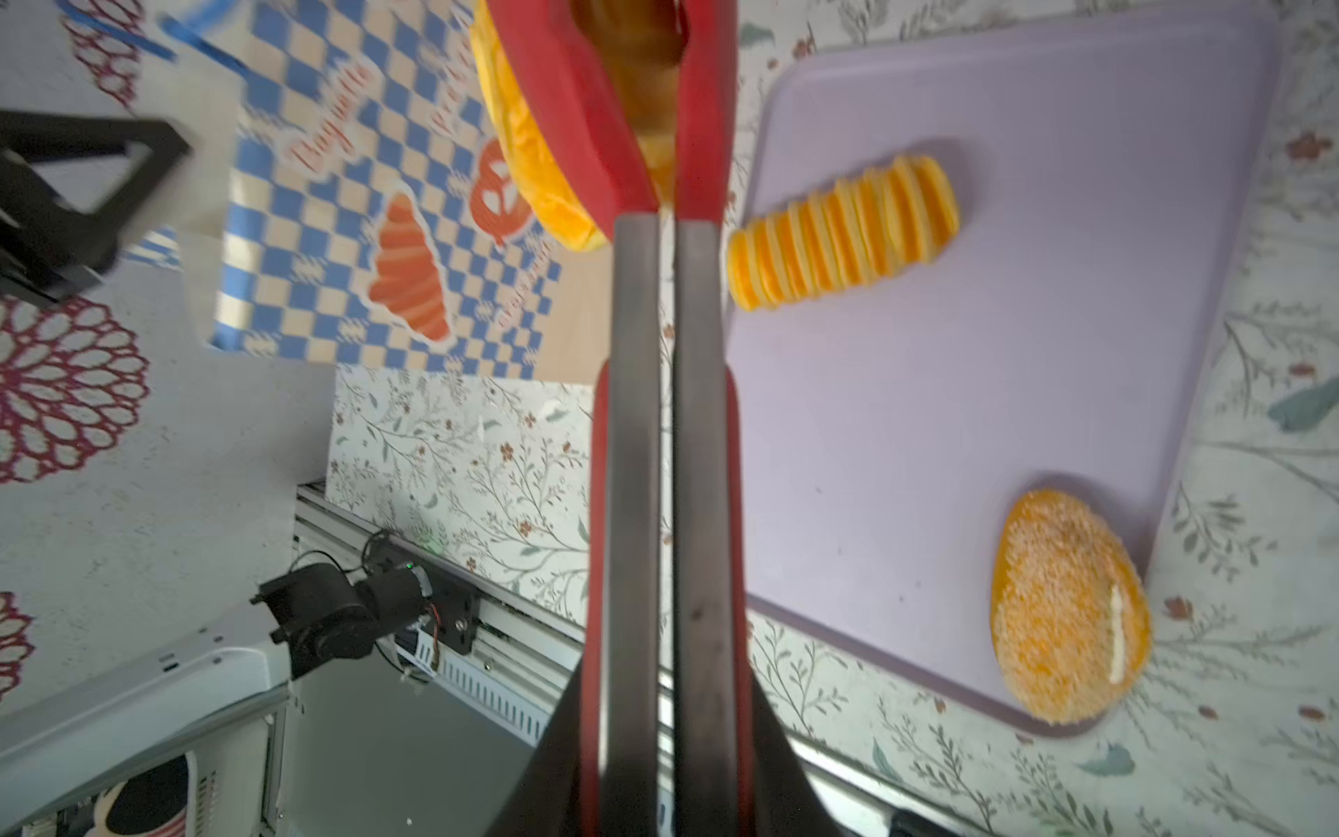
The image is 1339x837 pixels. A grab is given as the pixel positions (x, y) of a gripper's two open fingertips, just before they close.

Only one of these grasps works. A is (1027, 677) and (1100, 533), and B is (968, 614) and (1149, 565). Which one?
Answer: B

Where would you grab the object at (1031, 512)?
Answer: [[970, 585], [1170, 633]]

